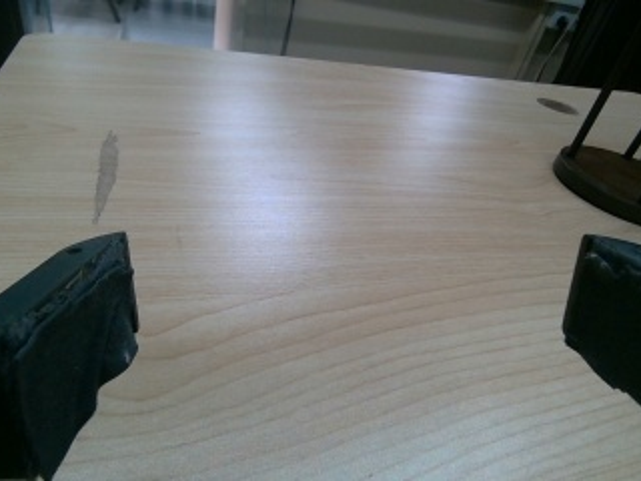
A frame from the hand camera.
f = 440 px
I want to know how far the spot at 239,37 is from the camera. Use cm. No need to be exact. Spell it out.
Answer: one hundred forty-five centimetres
I want to know how far the spot at 555,287 is from the camera. Use cm. No need to be exact. Spell it out.
Answer: twenty-two centimetres
I want to know how far the spot at 595,395 is from the camera. Use cm. No need to be exact. Spell it out.
Answer: seventeen centimetres
I want to know how far the spot at 339,271 is from the camera. Use cm. No need to be exact. Spell it out.
Answer: twenty centimetres
